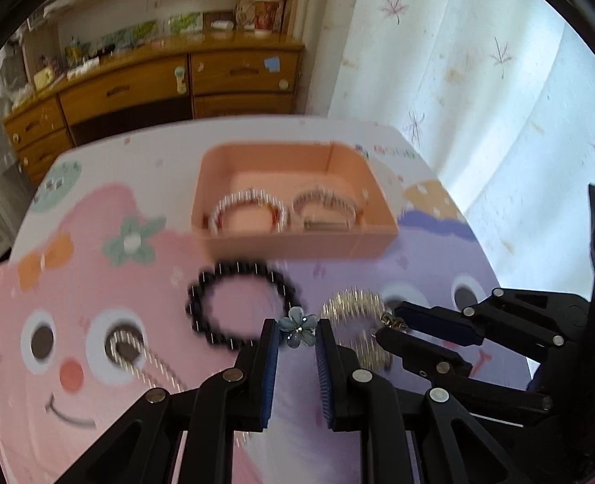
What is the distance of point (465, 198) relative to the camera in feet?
1.051

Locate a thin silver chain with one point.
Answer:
(149,357)

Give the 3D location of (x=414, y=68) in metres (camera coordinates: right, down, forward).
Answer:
(0.216, -0.328, 0.355)

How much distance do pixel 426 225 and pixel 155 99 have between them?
0.833 m

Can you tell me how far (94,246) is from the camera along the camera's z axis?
0.211 m

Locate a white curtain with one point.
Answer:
(500,108)

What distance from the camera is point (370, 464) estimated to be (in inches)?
1.63

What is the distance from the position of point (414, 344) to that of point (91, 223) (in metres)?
0.336

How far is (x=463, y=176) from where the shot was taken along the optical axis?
0.317 meters

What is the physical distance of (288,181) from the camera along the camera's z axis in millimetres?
297

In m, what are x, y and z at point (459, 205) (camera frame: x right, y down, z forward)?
(0.253, -0.063, 0.338)

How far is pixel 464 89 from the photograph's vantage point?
0.258 metres

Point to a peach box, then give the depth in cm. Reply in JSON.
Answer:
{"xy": [294, 236], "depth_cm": 20.2}

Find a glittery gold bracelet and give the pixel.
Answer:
[356, 310]

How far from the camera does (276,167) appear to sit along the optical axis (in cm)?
29.6

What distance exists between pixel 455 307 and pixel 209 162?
12.08 inches

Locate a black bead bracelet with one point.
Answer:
[240,304]

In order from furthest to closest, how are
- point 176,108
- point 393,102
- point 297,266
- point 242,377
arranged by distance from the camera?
point 176,108 > point 393,102 > point 297,266 > point 242,377

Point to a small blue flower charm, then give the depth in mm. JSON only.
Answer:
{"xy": [298, 331], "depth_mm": 127}

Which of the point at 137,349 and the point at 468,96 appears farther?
the point at 468,96

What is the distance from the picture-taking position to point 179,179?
281 millimetres

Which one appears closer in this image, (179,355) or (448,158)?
(179,355)
